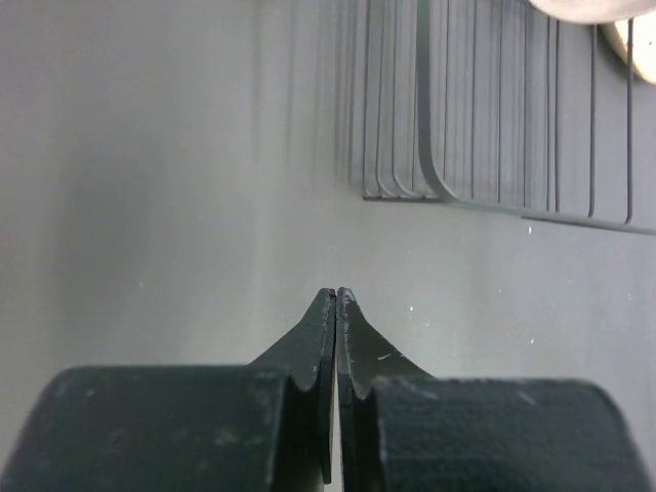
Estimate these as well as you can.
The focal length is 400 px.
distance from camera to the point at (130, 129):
23.3 cm.
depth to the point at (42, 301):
21.3 cm.
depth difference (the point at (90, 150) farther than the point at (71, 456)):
19.4 cm.
